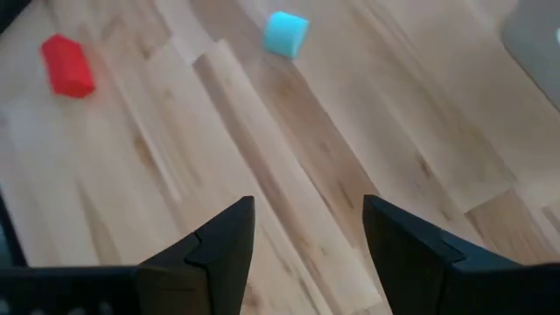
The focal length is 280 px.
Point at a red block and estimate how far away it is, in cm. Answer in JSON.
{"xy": [68, 70], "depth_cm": 30.4}
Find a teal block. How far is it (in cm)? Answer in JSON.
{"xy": [289, 26], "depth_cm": 24.7}
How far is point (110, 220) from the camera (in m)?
0.317
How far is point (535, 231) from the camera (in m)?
0.203
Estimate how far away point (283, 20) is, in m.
0.249
